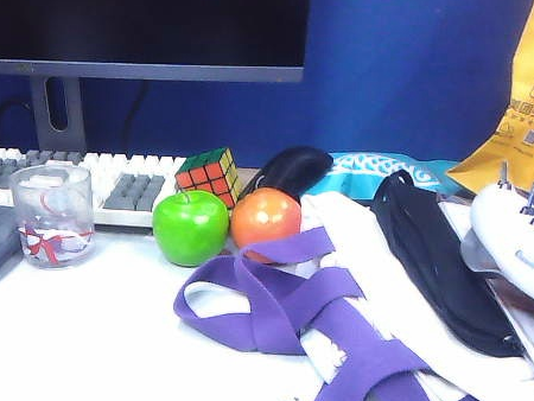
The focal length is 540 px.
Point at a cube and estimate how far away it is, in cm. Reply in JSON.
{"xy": [209, 171], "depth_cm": 61.3}
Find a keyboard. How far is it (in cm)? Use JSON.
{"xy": [133, 183], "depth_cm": 65.0}
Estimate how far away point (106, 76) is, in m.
0.595
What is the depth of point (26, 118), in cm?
76.3
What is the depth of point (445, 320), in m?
0.400
